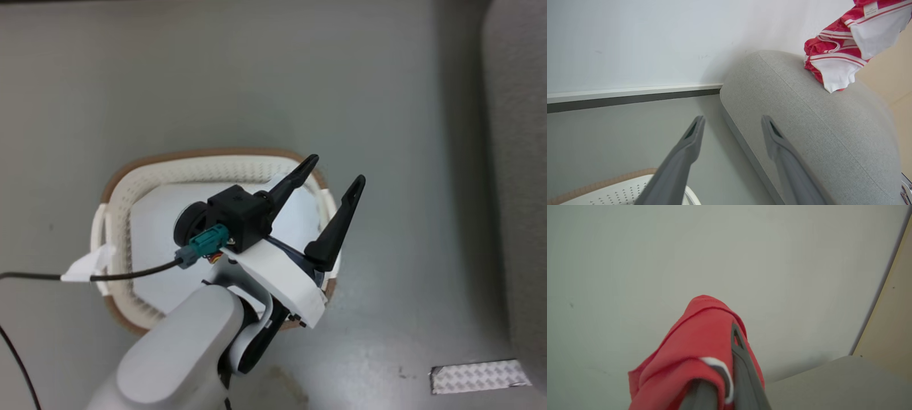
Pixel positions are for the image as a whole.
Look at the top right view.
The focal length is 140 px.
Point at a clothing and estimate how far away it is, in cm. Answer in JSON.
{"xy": [835, 54], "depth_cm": 36.6}
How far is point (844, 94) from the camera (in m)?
0.415
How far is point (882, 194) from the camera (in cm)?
26.5
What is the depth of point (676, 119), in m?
0.538
